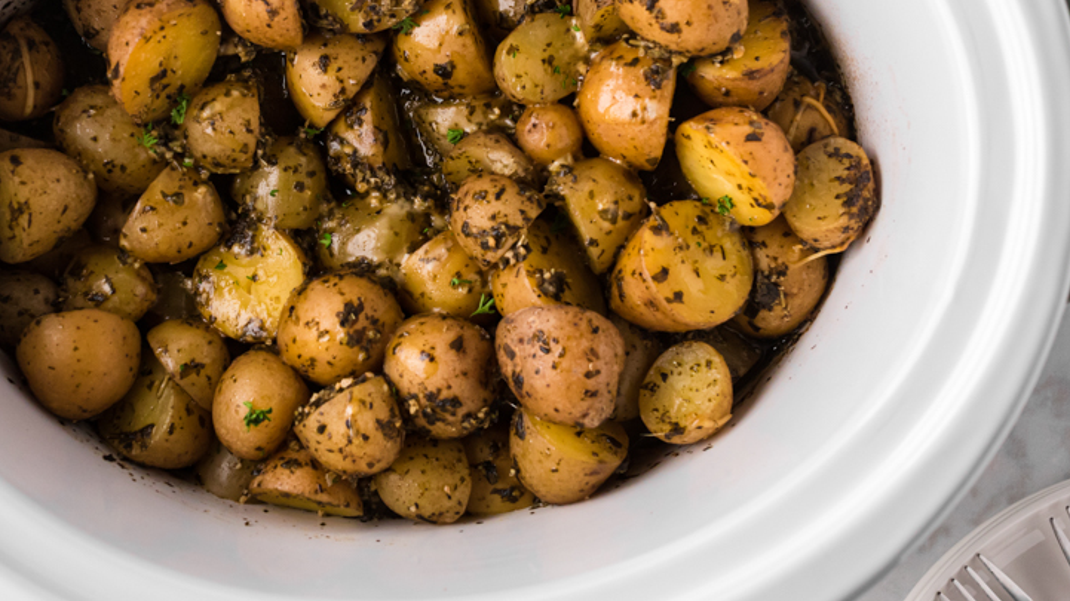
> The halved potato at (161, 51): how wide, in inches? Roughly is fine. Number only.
1
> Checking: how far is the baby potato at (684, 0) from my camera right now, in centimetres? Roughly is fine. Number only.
36
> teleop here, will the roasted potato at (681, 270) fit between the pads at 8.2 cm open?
Yes.
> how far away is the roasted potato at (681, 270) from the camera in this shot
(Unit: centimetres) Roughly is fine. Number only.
37
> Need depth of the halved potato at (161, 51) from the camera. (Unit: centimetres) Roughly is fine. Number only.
38
